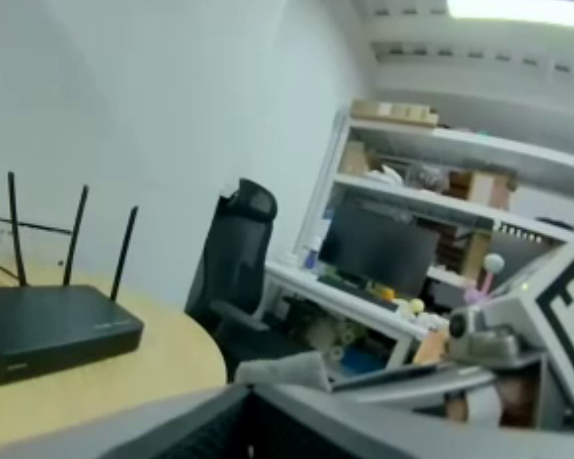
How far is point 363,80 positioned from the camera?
7.716 ft

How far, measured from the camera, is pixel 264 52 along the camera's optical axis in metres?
1.043

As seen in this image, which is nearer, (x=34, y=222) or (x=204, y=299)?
(x=34, y=222)

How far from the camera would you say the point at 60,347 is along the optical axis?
0.892 ft

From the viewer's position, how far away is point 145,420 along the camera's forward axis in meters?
0.070

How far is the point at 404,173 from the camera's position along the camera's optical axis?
2280mm

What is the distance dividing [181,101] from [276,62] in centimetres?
83.7

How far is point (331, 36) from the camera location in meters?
1.819

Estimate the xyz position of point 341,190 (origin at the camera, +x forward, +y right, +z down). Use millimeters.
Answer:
(2250, 409, -288)

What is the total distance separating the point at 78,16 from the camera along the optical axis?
0.507m

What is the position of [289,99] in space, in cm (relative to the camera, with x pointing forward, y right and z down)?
(162.5, 3.1, -73.0)

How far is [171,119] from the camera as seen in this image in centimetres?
80.8

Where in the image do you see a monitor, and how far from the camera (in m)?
(381,250), 1.659 m

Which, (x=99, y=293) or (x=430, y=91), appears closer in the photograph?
(x=99, y=293)

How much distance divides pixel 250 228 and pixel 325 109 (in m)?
1.071

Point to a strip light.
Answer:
(555, 16)

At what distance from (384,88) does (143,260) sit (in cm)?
255.1

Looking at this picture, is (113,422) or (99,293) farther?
(99,293)

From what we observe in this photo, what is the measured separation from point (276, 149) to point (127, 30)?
1.082 metres
